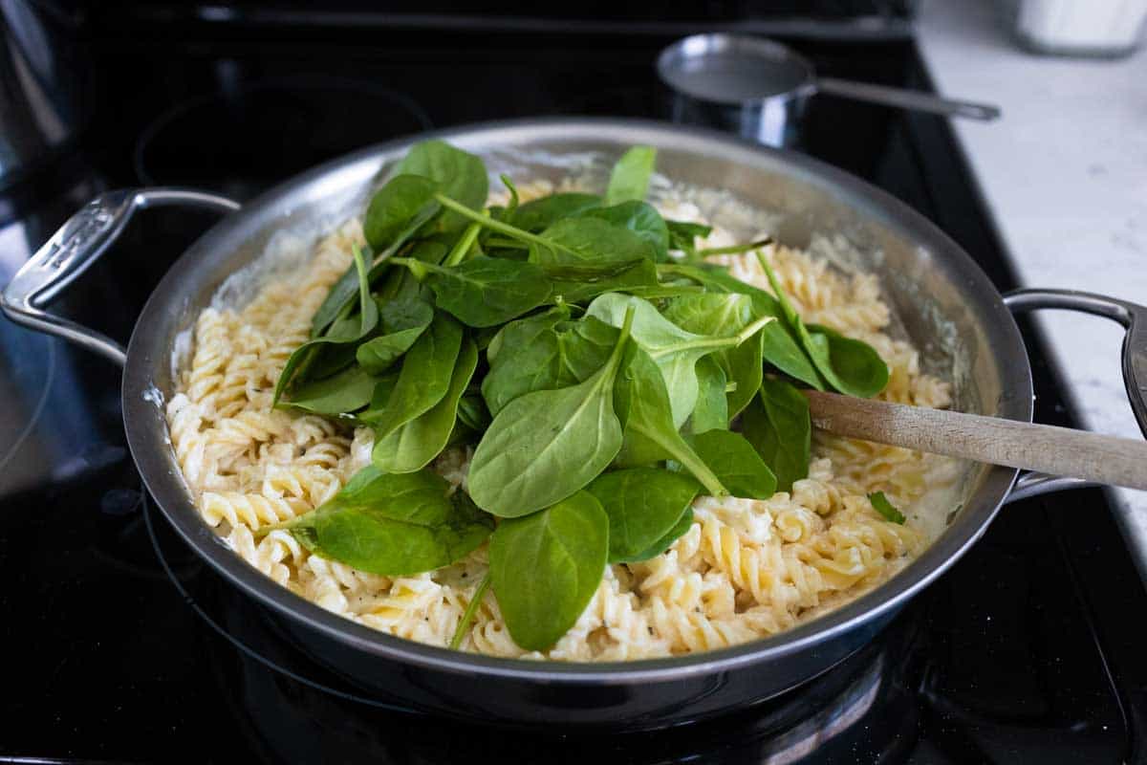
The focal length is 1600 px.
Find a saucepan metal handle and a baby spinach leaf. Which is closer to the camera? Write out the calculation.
Saucepan metal handle: at (906, 99), depth ≈ 71.4 cm
Baby spinach leaf: at (392, 523), depth ≈ 49.1 cm
Depths: 49.1 < 71.4
Closer: baby spinach leaf
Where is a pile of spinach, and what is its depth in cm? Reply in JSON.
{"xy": [550, 384], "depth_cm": 49.4}
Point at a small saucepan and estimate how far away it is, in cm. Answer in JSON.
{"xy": [769, 88], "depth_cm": 73.2}
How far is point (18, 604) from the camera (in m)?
0.522
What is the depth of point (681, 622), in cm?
47.4
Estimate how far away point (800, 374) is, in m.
0.533
